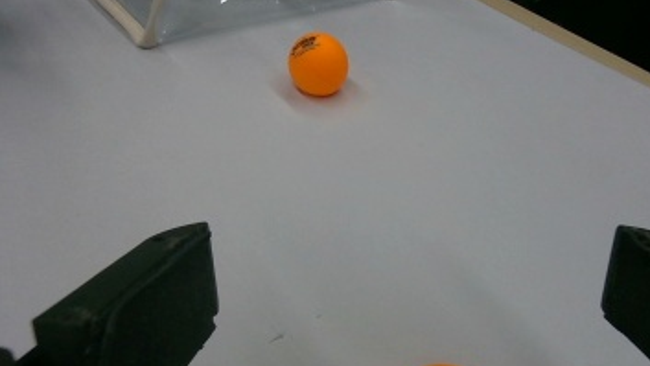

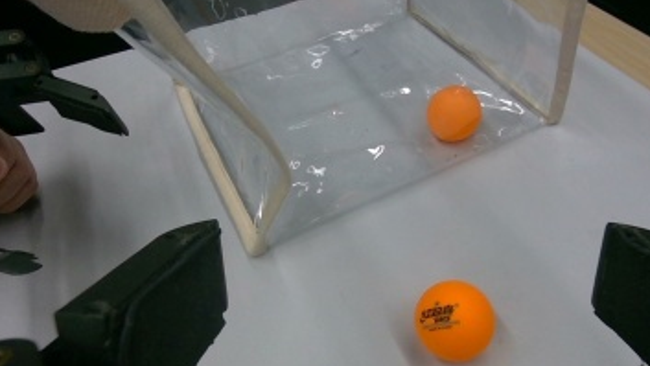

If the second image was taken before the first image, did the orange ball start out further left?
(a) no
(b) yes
a
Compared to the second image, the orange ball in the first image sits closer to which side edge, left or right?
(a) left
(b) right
a
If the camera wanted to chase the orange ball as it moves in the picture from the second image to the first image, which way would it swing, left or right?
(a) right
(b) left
b
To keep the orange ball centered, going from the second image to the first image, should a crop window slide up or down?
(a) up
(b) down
a
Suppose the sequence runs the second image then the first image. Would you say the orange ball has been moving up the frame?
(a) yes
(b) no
a
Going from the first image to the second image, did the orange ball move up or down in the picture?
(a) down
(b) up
a
